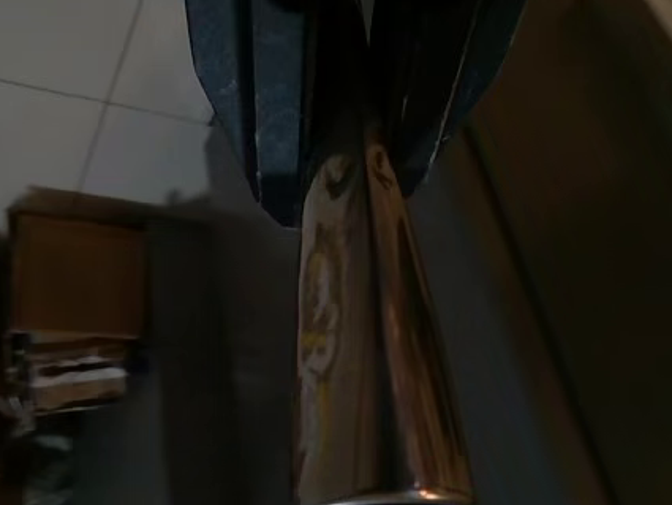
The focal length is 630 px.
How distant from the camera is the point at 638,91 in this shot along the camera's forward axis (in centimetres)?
102.2

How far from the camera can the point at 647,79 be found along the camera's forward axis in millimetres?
1024

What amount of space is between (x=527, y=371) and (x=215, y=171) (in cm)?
71.8

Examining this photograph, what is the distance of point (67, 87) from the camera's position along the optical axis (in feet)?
3.403

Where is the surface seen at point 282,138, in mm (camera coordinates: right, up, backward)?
(-7, 14, -76)

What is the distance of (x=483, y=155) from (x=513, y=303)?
0.595 feet

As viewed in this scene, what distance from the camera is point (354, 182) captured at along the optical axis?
0.234 feet

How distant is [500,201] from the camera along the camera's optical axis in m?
0.658

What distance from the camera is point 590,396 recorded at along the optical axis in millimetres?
570

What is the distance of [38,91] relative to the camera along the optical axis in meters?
1.028

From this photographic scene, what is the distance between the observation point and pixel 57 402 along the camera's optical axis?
3.879ft

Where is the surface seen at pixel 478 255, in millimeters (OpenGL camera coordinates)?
(129, -4, -591)

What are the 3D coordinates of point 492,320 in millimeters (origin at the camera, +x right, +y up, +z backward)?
(136, -61, -564)

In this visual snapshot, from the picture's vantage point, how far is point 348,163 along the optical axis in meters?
0.072

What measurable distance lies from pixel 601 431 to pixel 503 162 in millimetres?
298

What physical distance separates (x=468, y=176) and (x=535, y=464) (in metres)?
0.284
